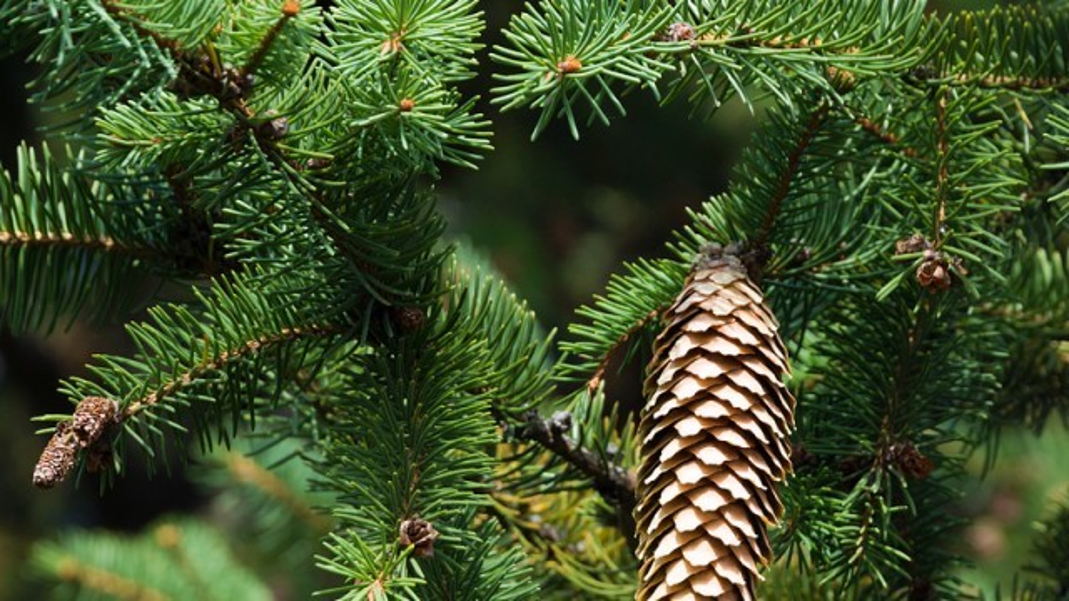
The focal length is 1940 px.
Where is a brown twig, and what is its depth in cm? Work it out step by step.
Pixel: (222, 363)
Endpoints: (119, 418), (339, 328)
Apparent size = √((339 − 119)² + (418 − 328)²) = 238 px
True size ≈ 6.5 cm
Distance = focal length × true size / apparent size = 1940 × 6.5 / 238 = 53.0 cm
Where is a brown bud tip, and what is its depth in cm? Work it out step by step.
Pixel: (57, 456)
Endpoints: (42, 486), (72, 424)
Apparent size = √((72 − 42)² + (486 − 424)²) = 69 px
True size ≈ 1.8 cm
Distance = focal length × true size / apparent size = 1940 × 1.8 / 69 = 50.6 cm
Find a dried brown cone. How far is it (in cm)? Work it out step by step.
Pixel: (77, 441)
Endpoints: (35, 484), (112, 401)
Apparent size = √((112 − 35)² + (484 − 401)²) = 113 px
True size ≈ 3.0 cm
Distance = focal length × true size / apparent size = 1940 × 3.0 / 113 = 51.5 cm
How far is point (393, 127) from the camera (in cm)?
50.1
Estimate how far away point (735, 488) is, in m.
0.52
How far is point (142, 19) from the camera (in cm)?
47.8
